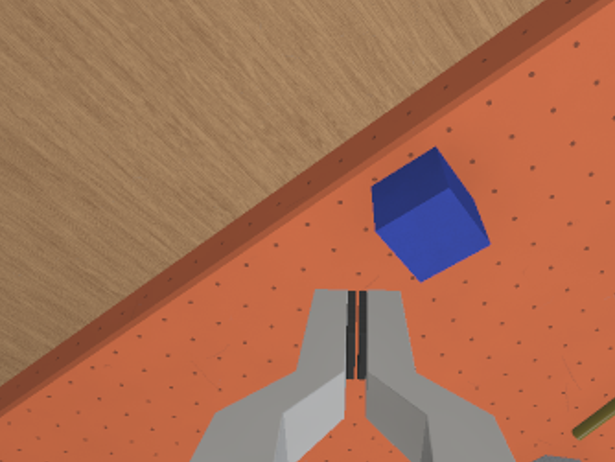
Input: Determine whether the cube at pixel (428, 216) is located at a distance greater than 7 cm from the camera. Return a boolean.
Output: true
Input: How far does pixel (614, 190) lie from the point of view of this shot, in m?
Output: The depth is 0.188 m.
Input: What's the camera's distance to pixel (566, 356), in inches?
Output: Depth: 9.5 in.
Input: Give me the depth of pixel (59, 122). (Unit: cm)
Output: Its depth is about 97.3 cm.
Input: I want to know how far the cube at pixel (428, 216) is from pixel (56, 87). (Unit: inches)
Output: Around 36.3 in.
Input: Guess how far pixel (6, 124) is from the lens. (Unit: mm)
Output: Depth: 981 mm.
